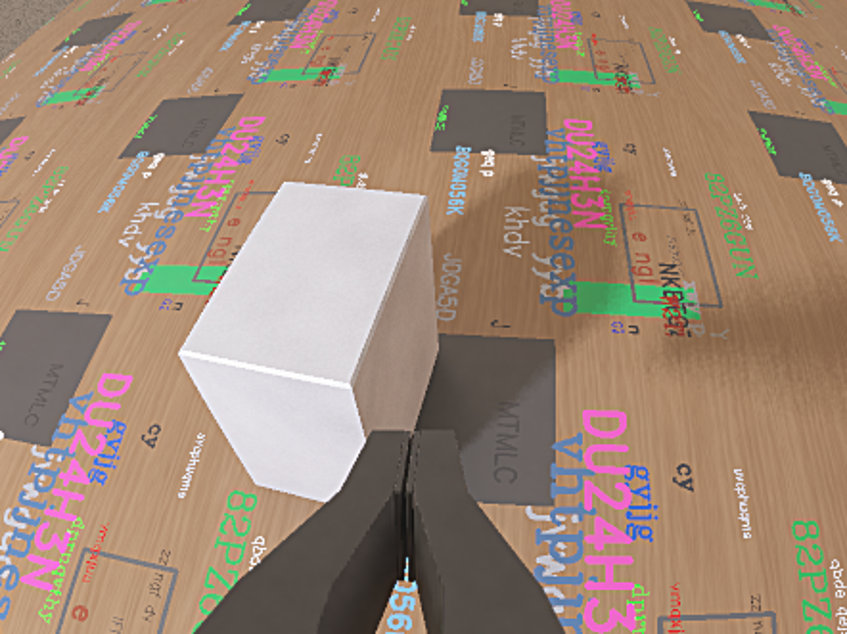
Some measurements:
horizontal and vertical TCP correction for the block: 2.5 cm to the left, then 2.1 cm up.
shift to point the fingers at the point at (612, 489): 6.4 cm to the right, then 4.2 cm down.
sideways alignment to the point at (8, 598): 15.3 cm to the left.
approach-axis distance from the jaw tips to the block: 3.4 cm.
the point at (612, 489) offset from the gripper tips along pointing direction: 7.4 cm.
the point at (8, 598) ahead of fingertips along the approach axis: 3.7 cm.
